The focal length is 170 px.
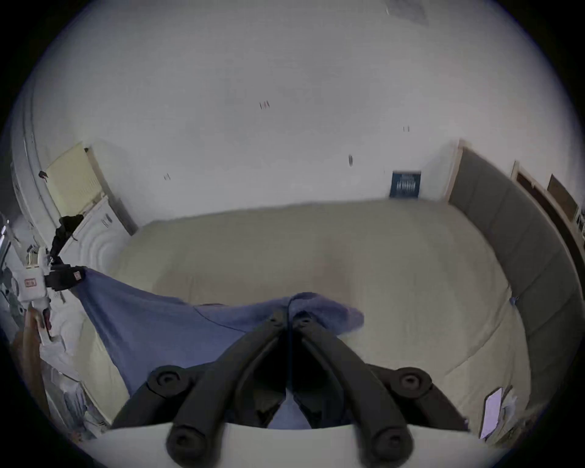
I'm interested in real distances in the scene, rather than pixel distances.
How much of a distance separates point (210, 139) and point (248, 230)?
459 millimetres

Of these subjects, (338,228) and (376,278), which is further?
(338,228)

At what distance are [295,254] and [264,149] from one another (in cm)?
46.9

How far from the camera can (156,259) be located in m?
0.670

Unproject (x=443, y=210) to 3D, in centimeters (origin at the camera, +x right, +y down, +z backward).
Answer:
(73.9, -12.0, -63.2)

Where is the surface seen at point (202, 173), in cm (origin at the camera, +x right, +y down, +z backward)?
(-45.8, -30.8, -77.0)

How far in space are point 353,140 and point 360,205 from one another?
298 mm

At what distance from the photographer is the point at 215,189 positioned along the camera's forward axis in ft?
2.714

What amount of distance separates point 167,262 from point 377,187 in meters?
1.059

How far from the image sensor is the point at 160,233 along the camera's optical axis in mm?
841

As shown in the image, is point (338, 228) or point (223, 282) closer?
point (223, 282)

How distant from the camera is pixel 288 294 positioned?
0.479m

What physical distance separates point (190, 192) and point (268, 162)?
48.1 centimetres

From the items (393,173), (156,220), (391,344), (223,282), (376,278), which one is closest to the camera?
(391,344)

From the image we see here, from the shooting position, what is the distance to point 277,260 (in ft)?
1.902

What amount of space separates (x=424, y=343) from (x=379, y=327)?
138 mm

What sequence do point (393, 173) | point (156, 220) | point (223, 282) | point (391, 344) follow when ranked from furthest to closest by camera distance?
point (156, 220) > point (393, 173) > point (223, 282) > point (391, 344)

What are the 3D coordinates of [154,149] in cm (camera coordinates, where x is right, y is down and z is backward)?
(-74.7, -45.9, -66.1)

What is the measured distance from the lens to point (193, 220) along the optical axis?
2.925 ft

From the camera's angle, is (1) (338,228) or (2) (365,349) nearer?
(2) (365,349)

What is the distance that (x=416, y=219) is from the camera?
62.2 cm

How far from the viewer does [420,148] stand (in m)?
0.607

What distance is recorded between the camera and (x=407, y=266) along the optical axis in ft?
1.543
